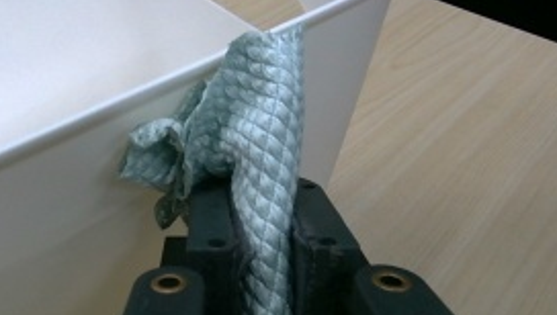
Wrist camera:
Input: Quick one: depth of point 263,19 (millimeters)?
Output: 401
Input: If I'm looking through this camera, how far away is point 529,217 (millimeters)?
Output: 268
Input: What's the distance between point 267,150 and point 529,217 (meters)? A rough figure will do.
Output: 0.23
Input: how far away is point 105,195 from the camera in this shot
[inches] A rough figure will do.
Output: 4
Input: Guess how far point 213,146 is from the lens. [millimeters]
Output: 95
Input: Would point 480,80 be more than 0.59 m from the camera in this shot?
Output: No.
